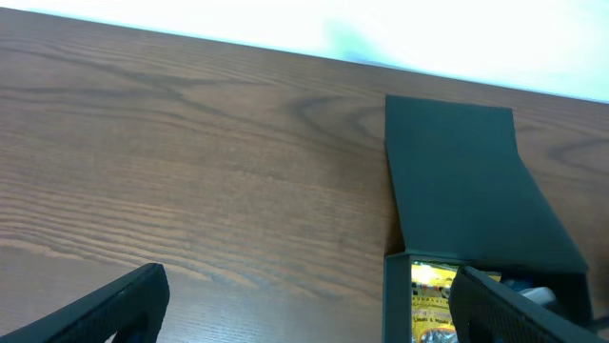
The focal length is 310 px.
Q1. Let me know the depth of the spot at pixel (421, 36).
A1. approximately 44.9 cm

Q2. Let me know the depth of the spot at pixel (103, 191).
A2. approximately 40.9 cm

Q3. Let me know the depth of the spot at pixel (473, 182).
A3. approximately 40.8 cm

